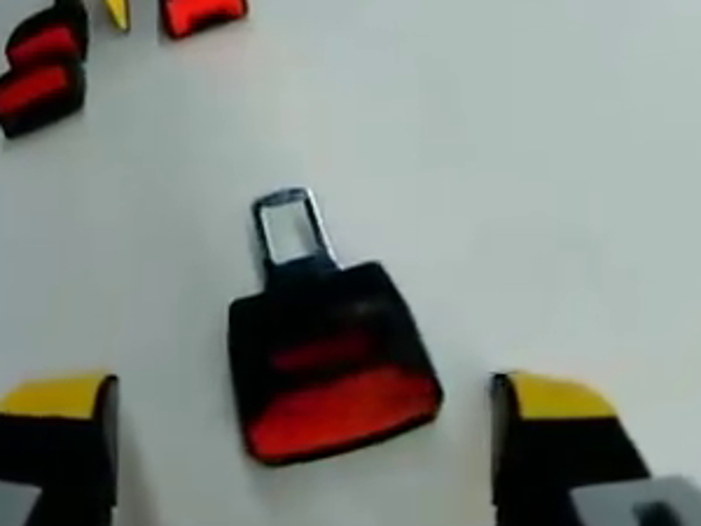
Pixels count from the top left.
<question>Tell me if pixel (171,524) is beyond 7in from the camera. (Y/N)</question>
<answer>N</answer>
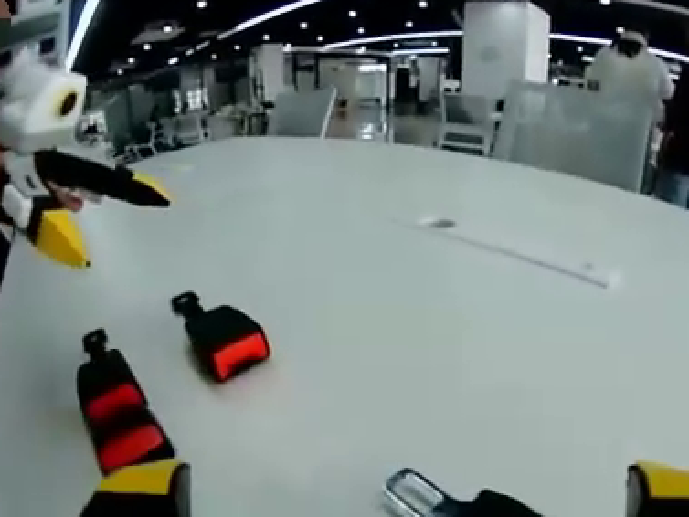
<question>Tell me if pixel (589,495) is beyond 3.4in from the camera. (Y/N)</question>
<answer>Y</answer>
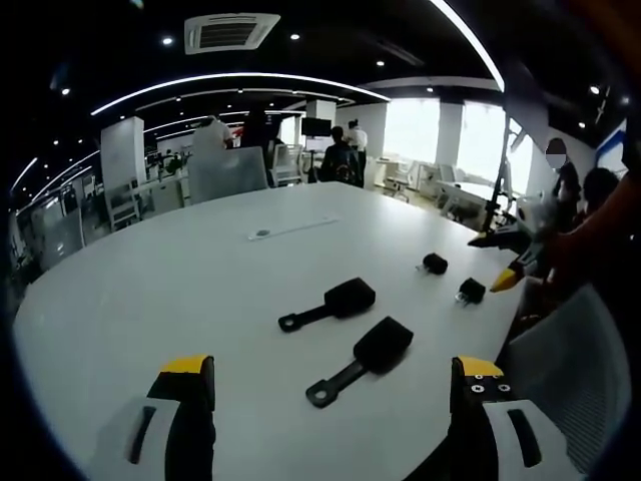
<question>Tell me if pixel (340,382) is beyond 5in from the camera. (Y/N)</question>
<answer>Y</answer>
